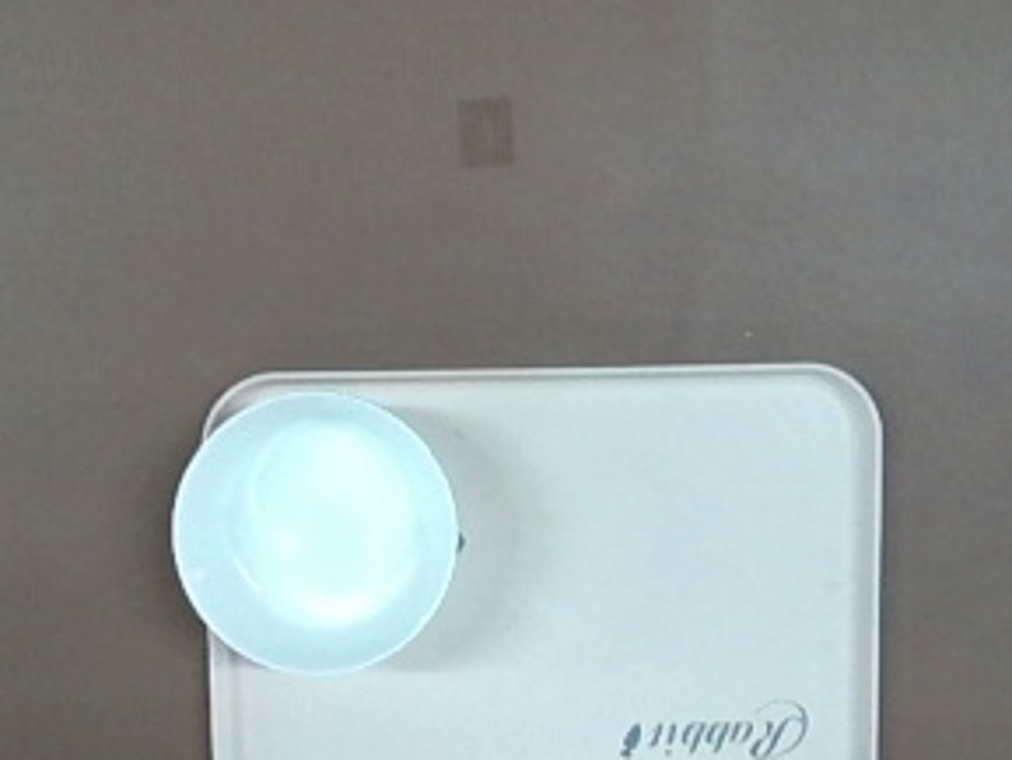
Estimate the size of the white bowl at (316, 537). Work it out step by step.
True size ≈ 11.9 cm
Edge pixels: (173, 534), (456, 534)
Size in pixels = 456 - 173 = 283 px
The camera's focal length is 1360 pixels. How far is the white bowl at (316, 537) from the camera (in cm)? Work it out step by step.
Depth = focal length · true size / size in pixels = 1360 · 11.9 / 283 = 57.2 cm
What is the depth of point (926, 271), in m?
0.61
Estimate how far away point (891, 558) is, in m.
0.62
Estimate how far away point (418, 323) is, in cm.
61.2
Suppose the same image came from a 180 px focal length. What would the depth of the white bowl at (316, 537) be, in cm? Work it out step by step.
Depth = focal length · true size / size in pixels = 180 · 11.9 / 283 = 7.6 cm
